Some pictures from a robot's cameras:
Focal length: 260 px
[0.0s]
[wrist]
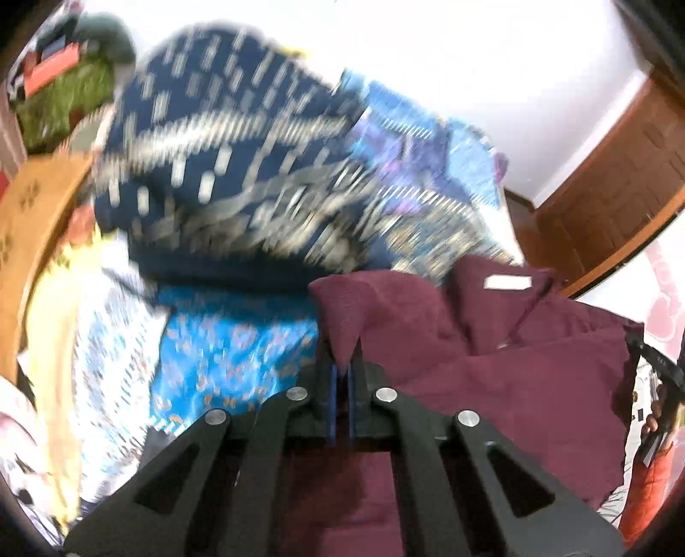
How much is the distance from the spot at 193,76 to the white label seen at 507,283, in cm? 40.0 centimeters
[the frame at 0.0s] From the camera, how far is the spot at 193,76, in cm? 12.0 centimeters
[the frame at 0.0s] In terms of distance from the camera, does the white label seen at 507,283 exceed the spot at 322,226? yes
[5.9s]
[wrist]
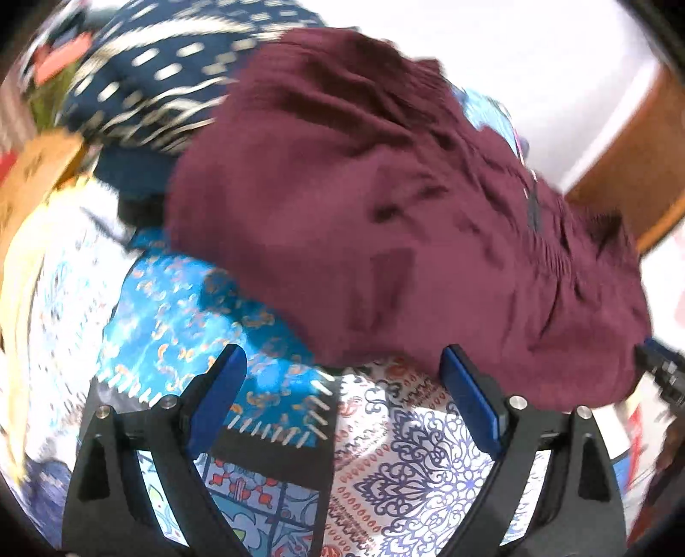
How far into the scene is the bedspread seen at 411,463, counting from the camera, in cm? 12.3 centimeters
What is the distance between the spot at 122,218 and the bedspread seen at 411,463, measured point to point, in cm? 34.3 centimeters
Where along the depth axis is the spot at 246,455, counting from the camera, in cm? 12.1 centimeters
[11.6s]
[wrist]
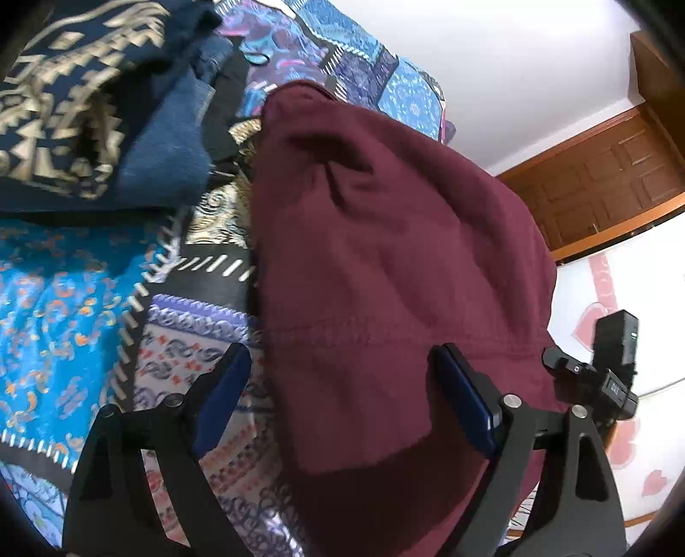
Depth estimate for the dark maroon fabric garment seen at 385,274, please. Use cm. 11.4 centimeters
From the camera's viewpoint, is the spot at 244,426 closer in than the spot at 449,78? yes
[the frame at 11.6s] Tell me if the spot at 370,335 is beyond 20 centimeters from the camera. no
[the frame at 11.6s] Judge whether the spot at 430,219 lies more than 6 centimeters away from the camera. yes
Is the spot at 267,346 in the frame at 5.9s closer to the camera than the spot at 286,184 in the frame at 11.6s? no
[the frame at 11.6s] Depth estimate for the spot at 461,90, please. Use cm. 112.3 centimeters
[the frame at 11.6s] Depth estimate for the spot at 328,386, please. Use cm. 9.6 centimeters
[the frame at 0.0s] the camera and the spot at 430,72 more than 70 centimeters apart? yes
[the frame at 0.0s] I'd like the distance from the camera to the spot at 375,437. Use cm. 6.3 centimeters
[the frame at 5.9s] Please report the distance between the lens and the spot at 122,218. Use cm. 20.7 centimeters
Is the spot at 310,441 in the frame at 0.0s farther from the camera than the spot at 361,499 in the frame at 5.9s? no
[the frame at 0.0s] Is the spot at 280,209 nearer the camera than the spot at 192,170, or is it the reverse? the spot at 192,170
